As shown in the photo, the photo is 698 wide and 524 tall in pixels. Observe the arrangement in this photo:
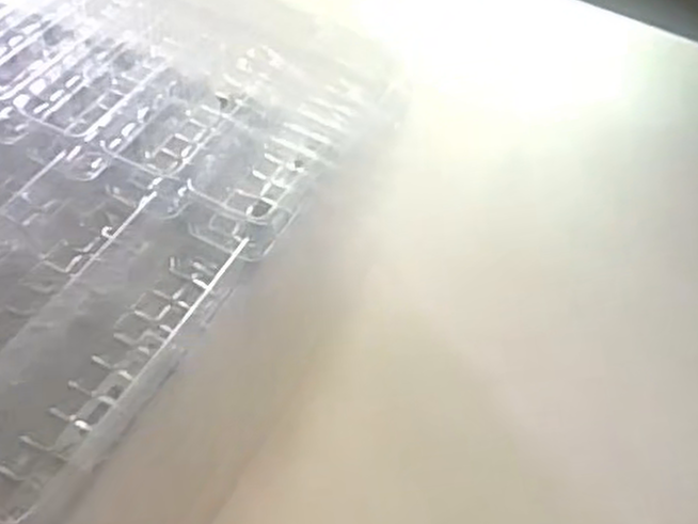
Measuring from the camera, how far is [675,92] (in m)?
0.86

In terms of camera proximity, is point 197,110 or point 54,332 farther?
point 197,110

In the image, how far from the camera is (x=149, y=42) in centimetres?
52.6

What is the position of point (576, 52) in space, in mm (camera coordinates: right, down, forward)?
(235, -218, 878)

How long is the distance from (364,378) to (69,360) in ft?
0.78

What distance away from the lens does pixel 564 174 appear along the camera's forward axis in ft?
2.35

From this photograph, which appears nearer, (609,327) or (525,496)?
(525,496)

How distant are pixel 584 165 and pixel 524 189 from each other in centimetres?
7.0

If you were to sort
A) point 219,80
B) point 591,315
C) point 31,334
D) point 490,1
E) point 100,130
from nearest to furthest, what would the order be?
point 31,334 → point 100,130 → point 219,80 → point 591,315 → point 490,1

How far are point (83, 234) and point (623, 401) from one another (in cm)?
39.2

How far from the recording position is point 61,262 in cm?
40.0

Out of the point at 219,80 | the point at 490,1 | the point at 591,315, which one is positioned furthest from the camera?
the point at 490,1

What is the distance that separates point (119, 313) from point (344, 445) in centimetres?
20.4

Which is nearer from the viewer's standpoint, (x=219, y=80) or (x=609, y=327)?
(x=219, y=80)

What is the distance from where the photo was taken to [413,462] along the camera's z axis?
543 mm

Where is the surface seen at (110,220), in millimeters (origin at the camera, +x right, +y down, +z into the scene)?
(-119, -21, 417)

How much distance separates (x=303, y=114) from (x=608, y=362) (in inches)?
11.91

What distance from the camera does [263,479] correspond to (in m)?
0.51

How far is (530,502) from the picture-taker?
1.761 feet

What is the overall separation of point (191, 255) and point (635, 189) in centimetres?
45.3

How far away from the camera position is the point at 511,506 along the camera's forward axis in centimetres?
53.4

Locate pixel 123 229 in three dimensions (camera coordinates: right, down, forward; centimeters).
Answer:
(-11.2, -1.6, 41.3)

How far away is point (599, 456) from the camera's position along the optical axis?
0.57m
